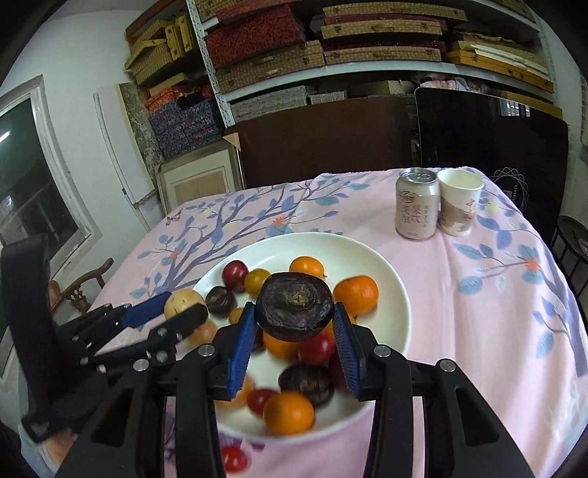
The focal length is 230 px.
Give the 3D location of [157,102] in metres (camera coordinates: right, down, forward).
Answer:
(-0.906, -0.976, 1.039)

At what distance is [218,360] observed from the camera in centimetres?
7.3

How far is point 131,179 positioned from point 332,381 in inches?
59.87

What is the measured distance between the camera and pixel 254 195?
52.1cm

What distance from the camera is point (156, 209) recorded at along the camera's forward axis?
1.320 m

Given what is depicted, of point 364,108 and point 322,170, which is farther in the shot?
point 322,170

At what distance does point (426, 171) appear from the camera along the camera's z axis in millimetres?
265

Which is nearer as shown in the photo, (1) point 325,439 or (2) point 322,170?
(1) point 325,439

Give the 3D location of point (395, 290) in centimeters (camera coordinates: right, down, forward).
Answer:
(10.0, 3.9, 20.8)

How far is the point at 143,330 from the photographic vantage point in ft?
0.920

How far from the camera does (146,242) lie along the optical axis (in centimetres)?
50.0

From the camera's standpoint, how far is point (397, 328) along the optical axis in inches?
7.12

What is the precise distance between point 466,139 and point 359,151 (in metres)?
0.509

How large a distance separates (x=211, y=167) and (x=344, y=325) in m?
1.216

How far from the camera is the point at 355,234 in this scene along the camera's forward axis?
1.094 ft

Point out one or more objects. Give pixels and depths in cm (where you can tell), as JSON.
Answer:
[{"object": "dark wrinkled fruit", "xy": [295, 306], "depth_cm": 11.4}, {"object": "tomato", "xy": [232, 459]}]

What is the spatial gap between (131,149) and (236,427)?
1.560 m

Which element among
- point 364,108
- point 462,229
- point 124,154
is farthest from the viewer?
point 124,154
